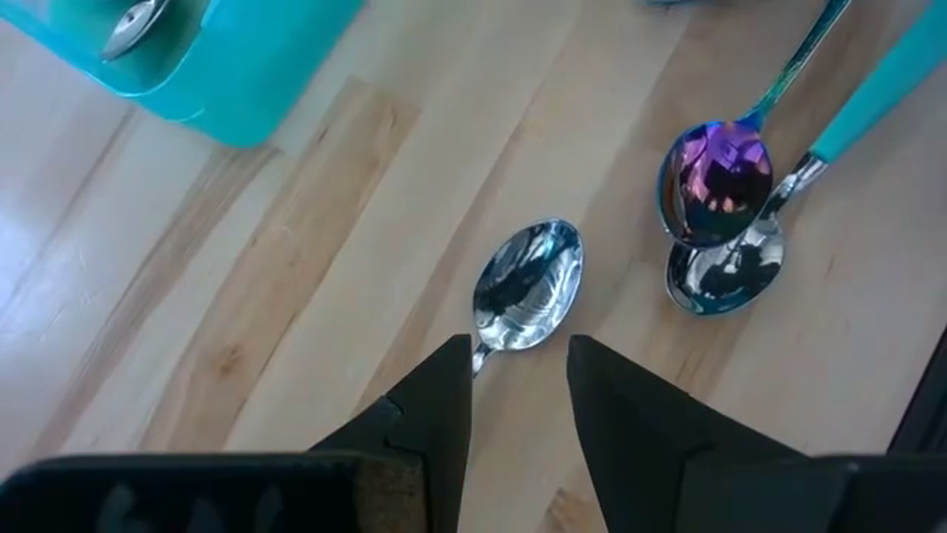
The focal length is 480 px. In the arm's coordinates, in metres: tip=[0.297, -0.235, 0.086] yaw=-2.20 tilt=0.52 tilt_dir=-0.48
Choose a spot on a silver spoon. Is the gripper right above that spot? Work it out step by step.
Silver spoon: pixel (528, 286)
Where the gripper would land: (521, 354)
Gap right in the picture ~ 0.004 m
Gap up in the picture ~ 0.027 m
Picture right, in the arm's axes = (cos(yaw), sin(yaw)) = (cos(-2.20), sin(-2.20)) = (-0.589, -0.808)
Picture up, in the arm's axes = (-sin(yaw), cos(yaw)) = (0.808, -0.589)
Move = gap right * picture right + gap up * picture up = 0.004 * (-0.589, -0.808) + 0.027 * (0.808, -0.589) = (0.019, -0.019) m
Goal = tip + move = (0.297, -0.235) + (0.019, -0.019) = (0.316, -0.254) m
Length of the move = sqrt(0.019**2 + (-0.019)**2) = 0.027 m
Lined up (within 0.02 m)? 0.027 >= 0.02, so no
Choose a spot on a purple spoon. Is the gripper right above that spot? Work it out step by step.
Purple spoon: pixel (715, 181)
Where the gripper would land: (521, 354)
Gap right in the picture ~ 0.074 m
Gap up in the picture ~ 0.064 m
Picture right, in the arm's axes = (cos(yaw), sin(yaw)) = (cos(-2.20), sin(-2.20)) = (-0.589, -0.808)
Picture up, in the arm's axes = (-sin(yaw), cos(yaw)) = (0.808, -0.589)
Move = gap right * picture right + gap up * picture up = 0.074 * (-0.589, -0.808) + 0.064 * (0.808, -0.589) = (0.008, -0.097) m
Goal = tip + move = (0.297, -0.235) + (0.008, -0.097) = (0.305, -0.332) m
Length of the move = sqrt(0.008**2 + (-0.097)**2) = 0.097 m
Lined up (within 0.02 m)? 0.097 >= 0.02, so no
